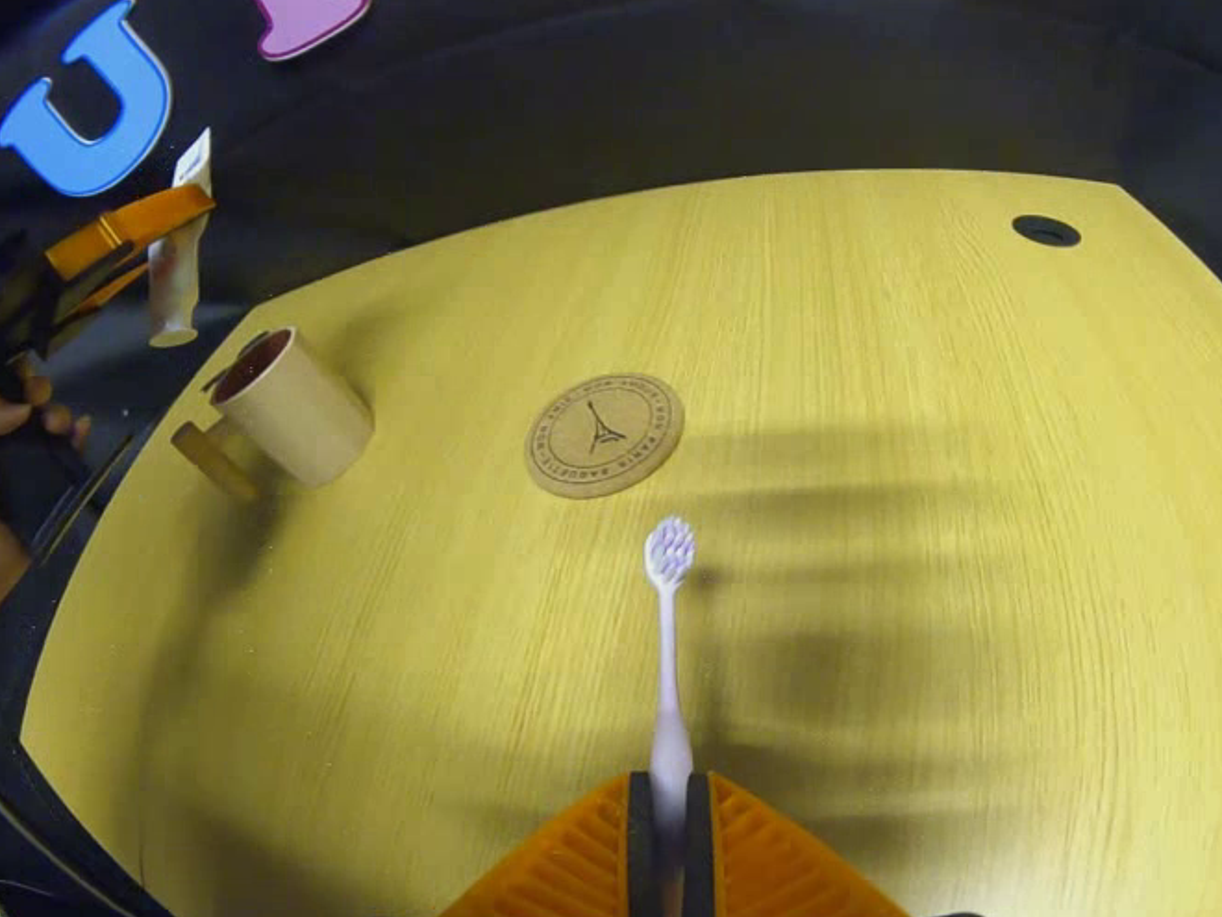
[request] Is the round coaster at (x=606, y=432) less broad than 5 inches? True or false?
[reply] true
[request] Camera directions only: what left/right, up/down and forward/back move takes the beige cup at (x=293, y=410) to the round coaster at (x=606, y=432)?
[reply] 8.1 inches to the right; 1.0 inches down; 0.2 inches back
